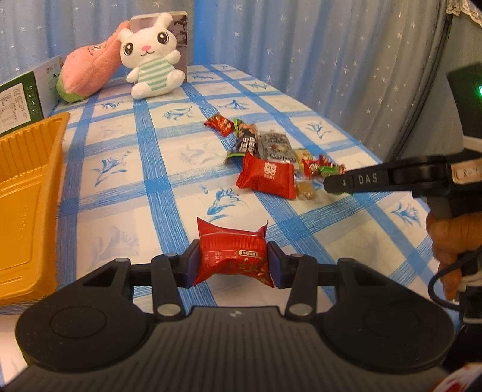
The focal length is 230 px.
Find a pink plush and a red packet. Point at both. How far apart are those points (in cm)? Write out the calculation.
Pink plush: pixel (87, 68), depth ≈ 36.8 cm
Red packet: pixel (263, 176), depth ≈ 24.4 cm
Gap across the image ≈ 44.2 cm
Depth gap = 36.8 - 24.4 = 12.4 cm
Distance = √(gap across the image² + depth gap²) = √(44.2² + 12.4²) = 45.9 cm
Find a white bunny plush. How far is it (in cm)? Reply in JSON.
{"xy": [149, 52], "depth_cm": 36.5}
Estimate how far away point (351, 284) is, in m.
0.070
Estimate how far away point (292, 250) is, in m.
0.206
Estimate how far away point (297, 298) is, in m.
0.066
